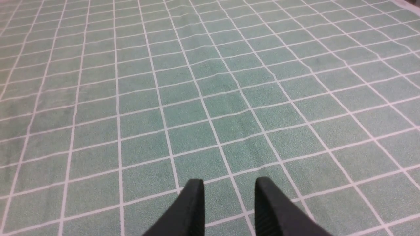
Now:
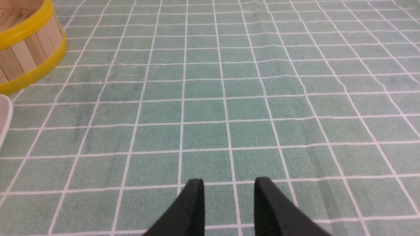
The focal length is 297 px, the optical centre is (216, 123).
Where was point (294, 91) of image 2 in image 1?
[228, 87]
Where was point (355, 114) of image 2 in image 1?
[286, 99]
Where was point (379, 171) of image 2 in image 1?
[313, 149]
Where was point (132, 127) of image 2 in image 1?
[66, 154]
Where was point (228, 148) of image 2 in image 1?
[169, 156]
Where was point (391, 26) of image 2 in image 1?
[312, 10]
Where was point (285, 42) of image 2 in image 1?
[215, 41]
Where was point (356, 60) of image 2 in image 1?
[283, 47]
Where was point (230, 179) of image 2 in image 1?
[174, 187]
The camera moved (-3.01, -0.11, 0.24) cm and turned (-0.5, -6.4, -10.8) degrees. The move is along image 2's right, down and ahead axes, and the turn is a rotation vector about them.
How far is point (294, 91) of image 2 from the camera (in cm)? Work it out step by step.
Match in image 1: (228, 87)
Lens distortion: small
Without the rotation = (228, 87) rotated by (0.5, 6.4, 10.8) degrees = (268, 90)
Parallax in x = 268 − 294 = -26 px
Pixels from centre = 268 − 216 = 52 px
Depth = (focal length × move right − pixels from centre × move ahead) / parallax = (297 × (-3.01) − 52 × 0.24) / (-26) = (-893.97 − 12.48) / (-26) = -906.45 / (-26) = 34.9 cm
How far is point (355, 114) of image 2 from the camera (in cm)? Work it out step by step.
Match in image 1: (286, 99)
Lens distortion: small
Without the rotation = (286, 99) rotated by (0.5, 6.4, 10.8) degrees = (326, 113)
Parallax in x = 326 − 355 = -29 px
Pixels from centre = 326 − 216 = 110 px
Depth = (focal length × move right − pixels from centre × move ahead) / parallax = (297 × (-3.01) − 110 × 0.24) / (-29) = (-893.97 − 26.4) / (-29) = -920.37 / (-29) = 31.7 cm
